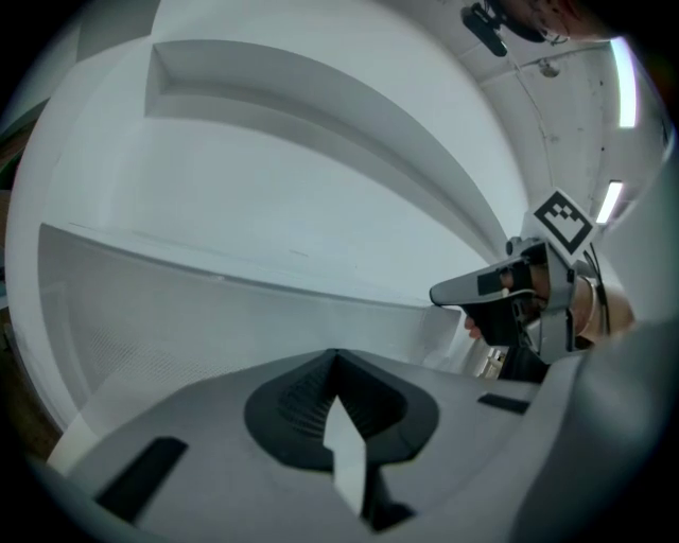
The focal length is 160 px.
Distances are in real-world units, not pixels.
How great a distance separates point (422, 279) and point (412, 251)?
0.448 ft

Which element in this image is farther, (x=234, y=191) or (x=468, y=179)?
(x=468, y=179)

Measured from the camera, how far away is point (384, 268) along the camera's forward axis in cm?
52.4

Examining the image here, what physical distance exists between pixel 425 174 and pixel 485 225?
1.863 feet

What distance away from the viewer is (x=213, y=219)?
1.012 feet

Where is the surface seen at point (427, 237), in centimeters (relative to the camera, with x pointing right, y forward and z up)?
(36.0, 59.8, 14.1)

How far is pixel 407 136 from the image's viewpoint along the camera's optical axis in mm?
383

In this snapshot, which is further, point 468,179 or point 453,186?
point 453,186

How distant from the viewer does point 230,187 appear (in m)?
0.313

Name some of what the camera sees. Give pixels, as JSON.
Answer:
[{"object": "microwave", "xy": [191, 318]}]

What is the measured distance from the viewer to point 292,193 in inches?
14.79

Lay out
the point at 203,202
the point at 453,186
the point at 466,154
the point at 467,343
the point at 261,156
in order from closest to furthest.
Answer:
the point at 203,202
the point at 261,156
the point at 466,154
the point at 453,186
the point at 467,343

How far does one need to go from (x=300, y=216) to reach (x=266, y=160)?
17.2 cm

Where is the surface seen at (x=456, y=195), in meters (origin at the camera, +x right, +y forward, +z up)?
(0.540, 0.595, 0.348)

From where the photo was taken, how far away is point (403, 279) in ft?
1.866

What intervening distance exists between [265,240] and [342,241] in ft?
0.673

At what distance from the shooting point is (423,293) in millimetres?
631

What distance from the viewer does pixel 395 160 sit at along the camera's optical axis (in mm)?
489
